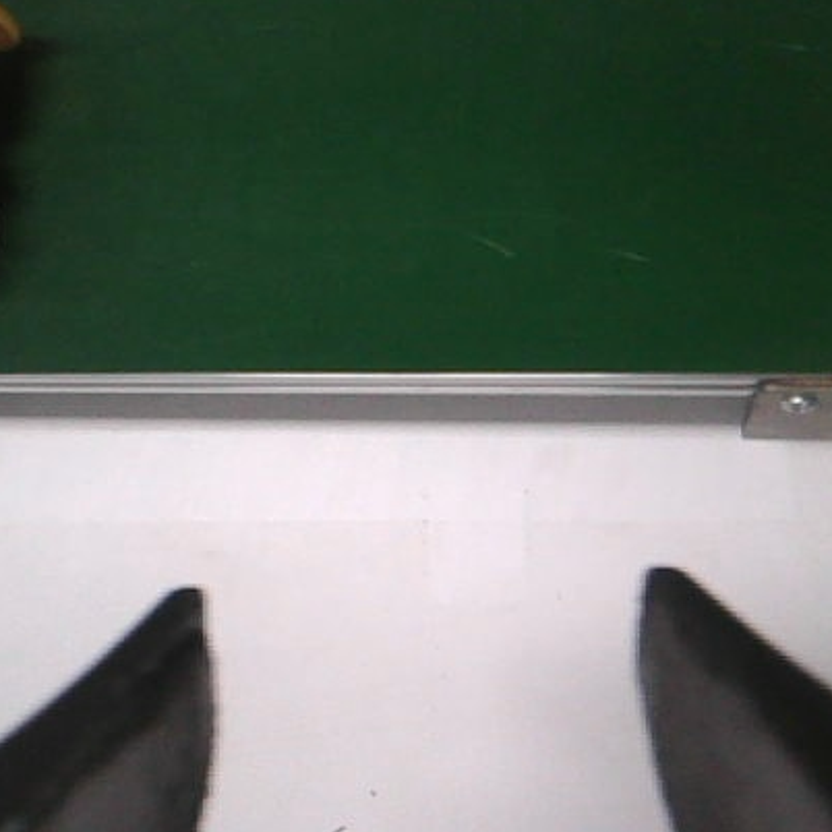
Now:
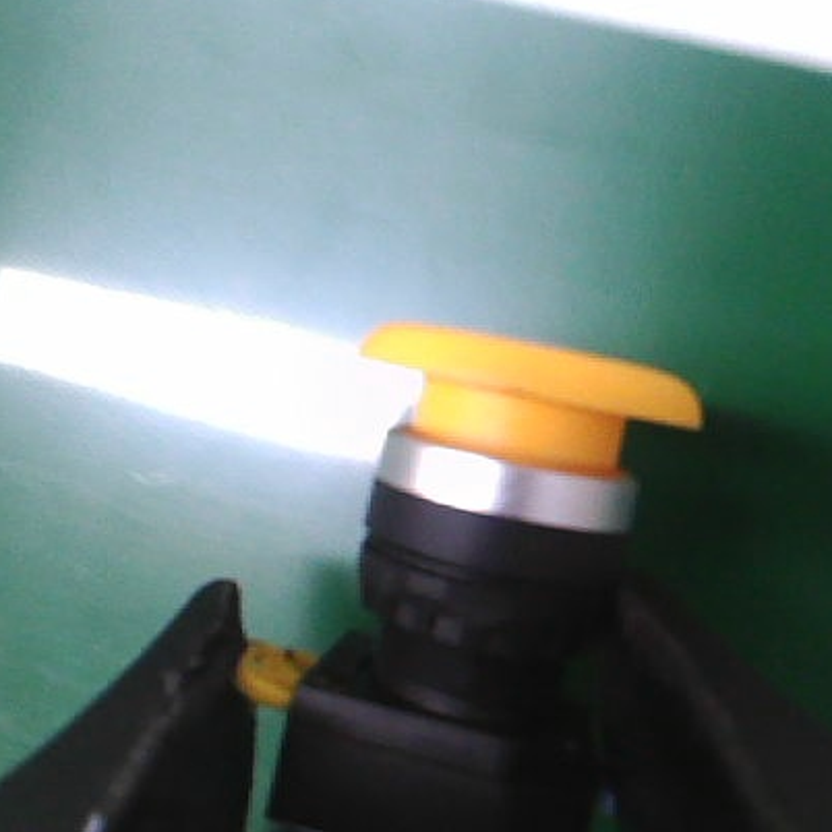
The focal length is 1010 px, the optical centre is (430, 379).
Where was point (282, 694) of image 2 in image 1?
on the gripper
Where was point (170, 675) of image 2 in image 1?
on the gripper
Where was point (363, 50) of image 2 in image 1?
out of view
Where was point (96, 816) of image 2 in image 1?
on the gripper
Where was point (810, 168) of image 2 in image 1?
out of view
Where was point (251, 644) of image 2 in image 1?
on the gripper
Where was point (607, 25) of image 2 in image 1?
out of view
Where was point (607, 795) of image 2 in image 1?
on the gripper
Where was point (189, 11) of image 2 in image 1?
out of view
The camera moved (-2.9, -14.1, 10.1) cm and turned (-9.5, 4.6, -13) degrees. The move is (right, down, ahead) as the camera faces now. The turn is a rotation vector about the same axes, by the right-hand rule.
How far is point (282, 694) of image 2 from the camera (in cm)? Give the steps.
Match in image 1: it moves with the camera, so can't triangulate
Depth ≈ 9.3 cm
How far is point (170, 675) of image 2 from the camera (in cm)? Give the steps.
Match in image 1: it moves with the camera, so can't triangulate
Depth ≈ 9.0 cm
